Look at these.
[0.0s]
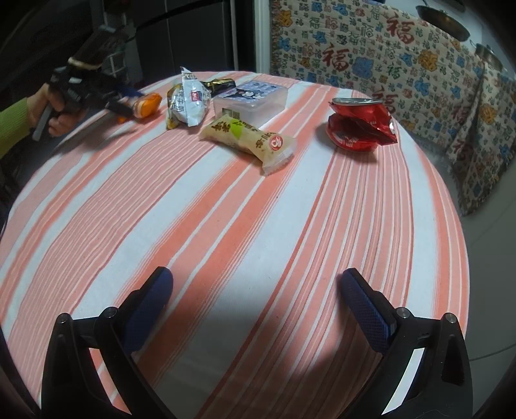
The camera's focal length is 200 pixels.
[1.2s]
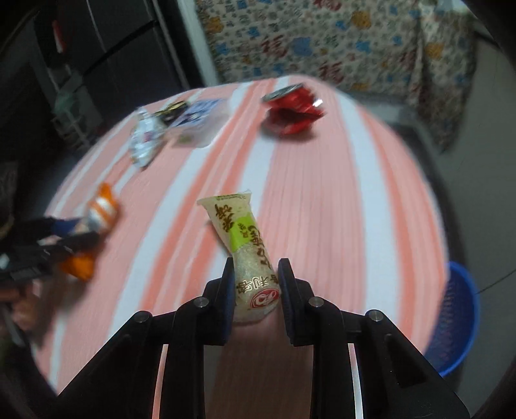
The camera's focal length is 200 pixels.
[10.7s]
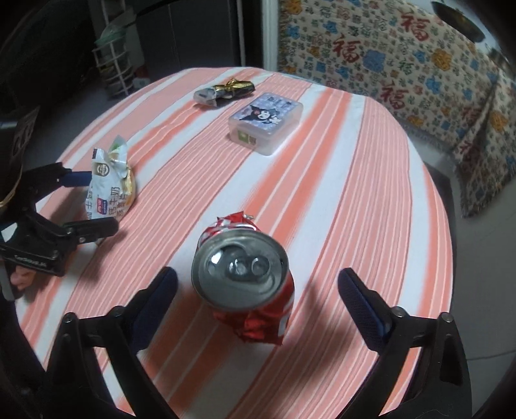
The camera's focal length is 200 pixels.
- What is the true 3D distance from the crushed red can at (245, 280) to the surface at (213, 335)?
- My estimate is 2.3 inches.
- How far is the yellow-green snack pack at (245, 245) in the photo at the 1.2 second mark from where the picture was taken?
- 4.2 inches from the camera.
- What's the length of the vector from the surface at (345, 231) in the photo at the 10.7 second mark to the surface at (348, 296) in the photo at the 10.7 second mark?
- Best guess: 2.9 inches.
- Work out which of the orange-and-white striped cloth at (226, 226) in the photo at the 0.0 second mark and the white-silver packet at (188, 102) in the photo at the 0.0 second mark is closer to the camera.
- Pretty sure it's the orange-and-white striped cloth.
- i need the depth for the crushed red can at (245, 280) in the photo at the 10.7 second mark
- Looks like 3.7 inches.
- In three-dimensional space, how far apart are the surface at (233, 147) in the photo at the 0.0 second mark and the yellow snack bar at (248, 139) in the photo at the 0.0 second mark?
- Straight line: 1.0 inches.
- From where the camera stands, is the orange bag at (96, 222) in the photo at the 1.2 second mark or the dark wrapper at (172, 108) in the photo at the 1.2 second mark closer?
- The orange bag.
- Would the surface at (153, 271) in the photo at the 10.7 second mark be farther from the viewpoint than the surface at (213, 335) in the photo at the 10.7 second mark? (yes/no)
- Yes
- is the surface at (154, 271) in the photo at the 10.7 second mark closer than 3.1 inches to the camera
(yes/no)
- No
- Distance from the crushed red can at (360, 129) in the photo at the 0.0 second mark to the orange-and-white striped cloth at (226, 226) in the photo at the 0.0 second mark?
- roughly 5.5 inches
